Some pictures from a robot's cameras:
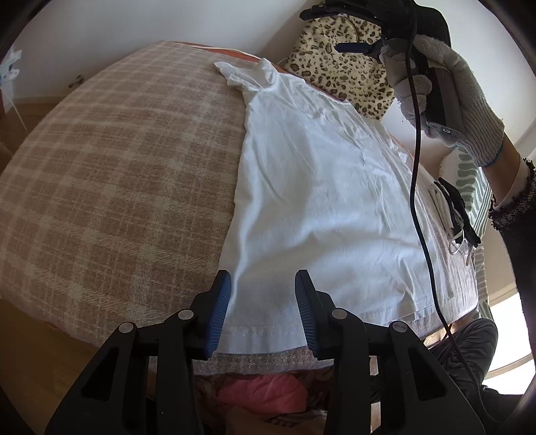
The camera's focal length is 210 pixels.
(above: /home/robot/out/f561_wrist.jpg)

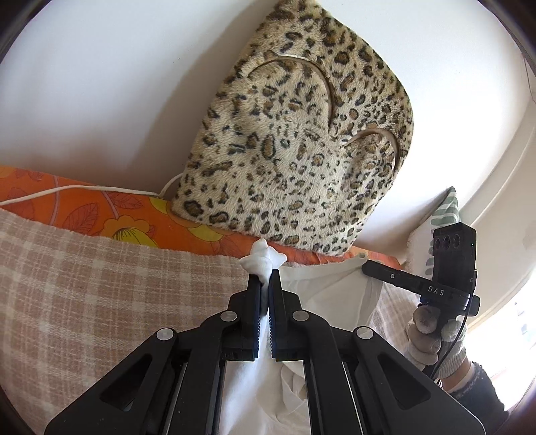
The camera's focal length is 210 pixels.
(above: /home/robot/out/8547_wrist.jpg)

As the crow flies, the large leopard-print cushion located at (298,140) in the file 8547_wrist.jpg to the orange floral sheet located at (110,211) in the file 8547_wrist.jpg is twenty-six centimetres.
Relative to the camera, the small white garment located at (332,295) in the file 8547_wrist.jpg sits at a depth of nineteen centimetres.
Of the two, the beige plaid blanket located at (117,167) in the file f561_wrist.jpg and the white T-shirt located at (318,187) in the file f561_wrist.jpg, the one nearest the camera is the beige plaid blanket.
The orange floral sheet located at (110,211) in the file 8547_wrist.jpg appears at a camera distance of twenty centimetres.
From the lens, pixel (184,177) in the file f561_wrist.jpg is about fifteen centimetres away.
